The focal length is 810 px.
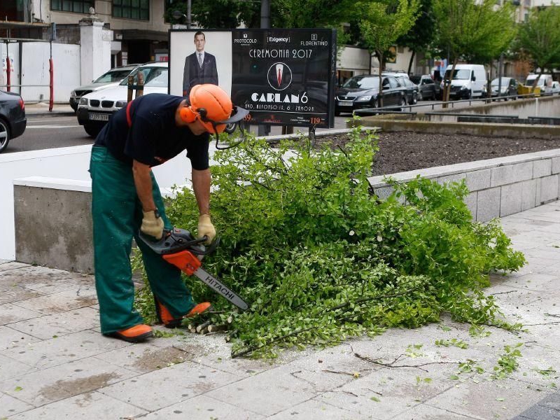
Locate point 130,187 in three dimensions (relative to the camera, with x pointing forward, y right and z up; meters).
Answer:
(4.97, -0.92, 0.14)

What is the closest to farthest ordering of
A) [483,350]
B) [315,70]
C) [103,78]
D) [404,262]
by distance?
1. [483,350]
2. [404,262]
3. [315,70]
4. [103,78]

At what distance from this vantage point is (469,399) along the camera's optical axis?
4171 millimetres

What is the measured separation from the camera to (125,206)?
4974mm

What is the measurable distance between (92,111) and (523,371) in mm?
14334

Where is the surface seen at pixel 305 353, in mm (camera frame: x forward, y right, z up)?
(4800, 152, -856)

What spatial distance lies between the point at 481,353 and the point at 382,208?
5.11 feet

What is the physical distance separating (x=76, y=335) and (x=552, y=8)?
190 ft

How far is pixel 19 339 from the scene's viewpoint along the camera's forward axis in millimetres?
4973

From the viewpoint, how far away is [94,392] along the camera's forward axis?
4.15 m

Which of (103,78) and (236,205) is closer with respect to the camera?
(236,205)

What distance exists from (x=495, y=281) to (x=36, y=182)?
12.9ft

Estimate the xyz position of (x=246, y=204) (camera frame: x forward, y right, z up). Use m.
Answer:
(5.51, -0.23, 0.04)

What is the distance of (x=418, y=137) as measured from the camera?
14635 millimetres

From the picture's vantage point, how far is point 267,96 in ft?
35.0

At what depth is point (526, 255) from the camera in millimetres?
7843

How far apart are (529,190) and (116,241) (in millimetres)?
7275

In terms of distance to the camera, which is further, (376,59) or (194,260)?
(376,59)

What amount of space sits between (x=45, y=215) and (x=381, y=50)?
3166cm

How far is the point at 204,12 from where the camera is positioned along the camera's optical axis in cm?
3302

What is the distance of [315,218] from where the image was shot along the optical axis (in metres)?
5.80

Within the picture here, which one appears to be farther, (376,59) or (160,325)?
(376,59)

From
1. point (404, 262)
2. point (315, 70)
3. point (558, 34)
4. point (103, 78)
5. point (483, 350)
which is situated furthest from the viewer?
point (558, 34)
